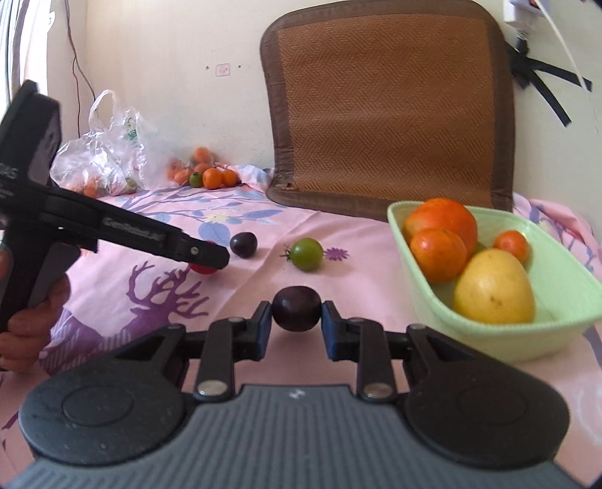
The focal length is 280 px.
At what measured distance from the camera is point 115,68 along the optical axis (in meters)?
0.536

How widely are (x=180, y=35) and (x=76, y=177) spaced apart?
0.370m

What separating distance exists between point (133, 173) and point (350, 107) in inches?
15.93

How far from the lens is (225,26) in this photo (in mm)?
400

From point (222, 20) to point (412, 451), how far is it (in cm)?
59.9

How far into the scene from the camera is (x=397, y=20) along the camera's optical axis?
11.21 inches

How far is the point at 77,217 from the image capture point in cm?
9.7

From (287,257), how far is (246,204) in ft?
0.562

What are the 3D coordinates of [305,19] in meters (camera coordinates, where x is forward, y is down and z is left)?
(0.339, -0.347, -0.017)

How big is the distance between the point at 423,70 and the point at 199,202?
1.262 feet

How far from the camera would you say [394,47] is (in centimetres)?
30.8

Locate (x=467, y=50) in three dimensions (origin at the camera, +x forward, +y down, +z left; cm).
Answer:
(26.2, -26.2, -23.7)

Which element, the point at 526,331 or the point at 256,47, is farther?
the point at 256,47

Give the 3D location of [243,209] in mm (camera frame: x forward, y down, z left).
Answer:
(375, -43, 70)

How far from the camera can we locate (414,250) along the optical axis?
16.8cm

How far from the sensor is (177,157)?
0.489 metres

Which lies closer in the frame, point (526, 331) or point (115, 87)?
point (526, 331)

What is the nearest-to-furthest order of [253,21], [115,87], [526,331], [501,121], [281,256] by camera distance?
1. [526,331]
2. [281,256]
3. [501,121]
4. [253,21]
5. [115,87]

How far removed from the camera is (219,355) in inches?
2.86

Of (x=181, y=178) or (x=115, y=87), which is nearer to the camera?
(x=181, y=178)

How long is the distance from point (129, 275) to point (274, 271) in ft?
0.466

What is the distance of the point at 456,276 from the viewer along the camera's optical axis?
0.159m

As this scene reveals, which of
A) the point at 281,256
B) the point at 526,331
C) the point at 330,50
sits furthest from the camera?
the point at 330,50
